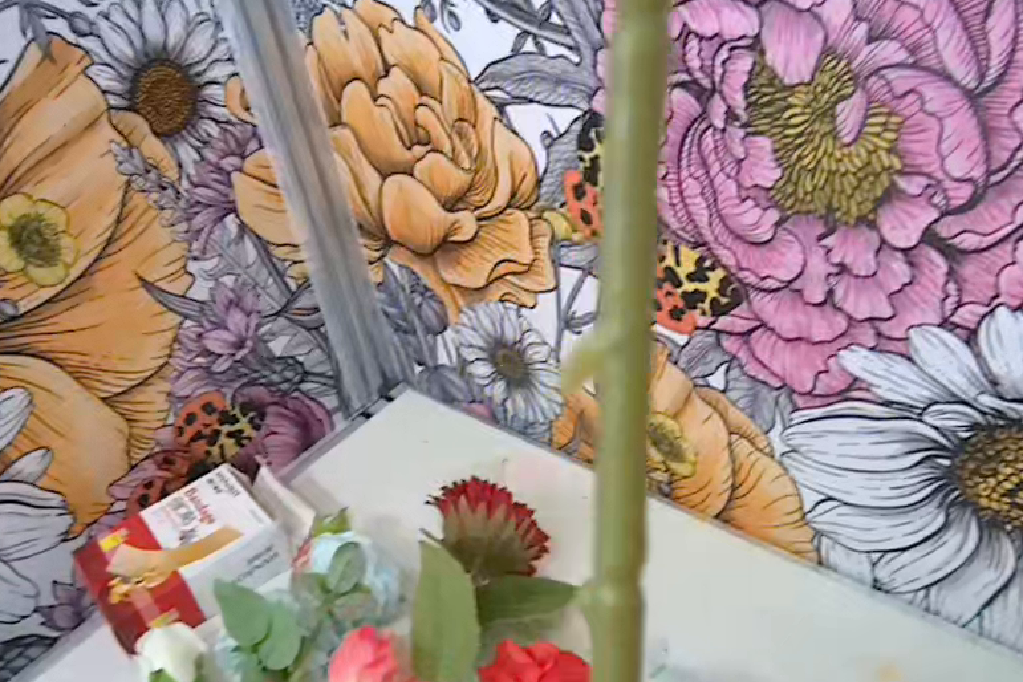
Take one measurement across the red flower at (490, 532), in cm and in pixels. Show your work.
Real size ≈ 8.4 cm
Edge pixels: (450, 485), (527, 574)
Apparent size = √((527 - 450)² + (574 - 485)²) = 118 px
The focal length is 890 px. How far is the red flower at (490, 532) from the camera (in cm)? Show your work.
Depth = focal length · real size / apparent size = 890 · 8.4 / 118 = 63.4 cm
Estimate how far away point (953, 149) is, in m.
0.461
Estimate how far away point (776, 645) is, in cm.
61.9
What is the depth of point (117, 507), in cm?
73.4
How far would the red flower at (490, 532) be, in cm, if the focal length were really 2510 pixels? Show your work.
Depth = focal length · real size / apparent size = 2510 · 8.4 / 118 = 178.7 cm
